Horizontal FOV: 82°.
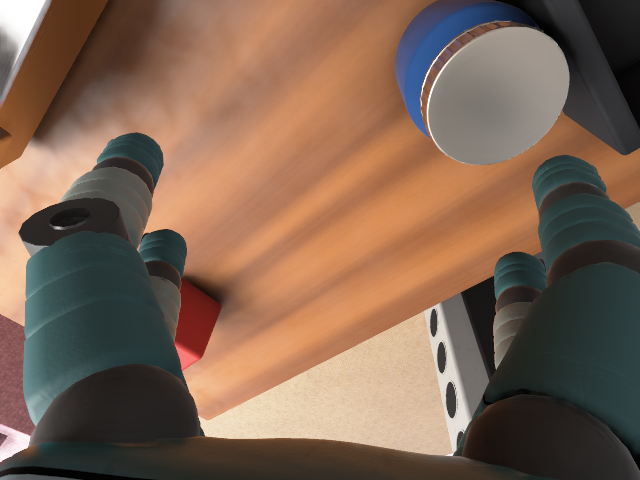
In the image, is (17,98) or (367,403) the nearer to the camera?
(17,98)

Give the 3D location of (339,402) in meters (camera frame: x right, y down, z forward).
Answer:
(0.093, 0.772, 1.742)

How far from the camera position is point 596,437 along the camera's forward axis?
4.1 cm

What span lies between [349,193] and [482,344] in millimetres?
528

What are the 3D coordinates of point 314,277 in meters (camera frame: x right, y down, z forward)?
(-0.004, 0.030, 0.293)

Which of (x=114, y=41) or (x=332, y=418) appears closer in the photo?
(x=114, y=41)

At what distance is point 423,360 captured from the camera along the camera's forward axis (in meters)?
1.503

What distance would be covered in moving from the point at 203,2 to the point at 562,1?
6.25 inches

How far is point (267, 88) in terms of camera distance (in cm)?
20.8

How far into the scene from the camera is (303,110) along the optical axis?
0.702ft

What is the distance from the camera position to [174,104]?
0.218 m

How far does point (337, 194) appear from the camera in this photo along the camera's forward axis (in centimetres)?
24.6

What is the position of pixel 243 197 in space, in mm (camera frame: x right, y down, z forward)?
(-53, -29, 253)

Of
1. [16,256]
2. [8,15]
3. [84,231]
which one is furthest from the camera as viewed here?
[16,256]

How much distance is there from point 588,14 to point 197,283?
0.297 metres

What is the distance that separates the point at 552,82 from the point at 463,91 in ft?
0.094

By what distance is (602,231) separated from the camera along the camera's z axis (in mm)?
74

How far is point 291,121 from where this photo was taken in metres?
0.219

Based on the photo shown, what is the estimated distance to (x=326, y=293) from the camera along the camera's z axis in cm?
30.2

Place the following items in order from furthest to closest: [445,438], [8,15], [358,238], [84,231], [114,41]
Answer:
[445,438] > [358,238] > [114,41] > [8,15] > [84,231]

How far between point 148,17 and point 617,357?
23.3cm

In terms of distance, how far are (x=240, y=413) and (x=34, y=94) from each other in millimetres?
1959
